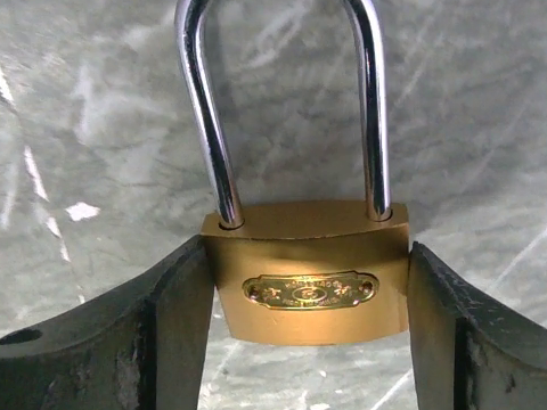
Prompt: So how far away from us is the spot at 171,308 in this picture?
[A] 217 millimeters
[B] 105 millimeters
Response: B

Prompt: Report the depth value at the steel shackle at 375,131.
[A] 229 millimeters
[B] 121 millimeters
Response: B

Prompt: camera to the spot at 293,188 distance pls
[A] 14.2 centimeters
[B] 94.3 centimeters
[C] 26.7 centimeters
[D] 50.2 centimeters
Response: A

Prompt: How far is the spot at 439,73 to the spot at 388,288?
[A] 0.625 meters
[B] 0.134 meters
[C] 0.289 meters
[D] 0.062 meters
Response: D

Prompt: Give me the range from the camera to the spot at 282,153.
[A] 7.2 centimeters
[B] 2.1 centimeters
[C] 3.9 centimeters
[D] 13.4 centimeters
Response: D

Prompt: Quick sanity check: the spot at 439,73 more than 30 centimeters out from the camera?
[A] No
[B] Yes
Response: A

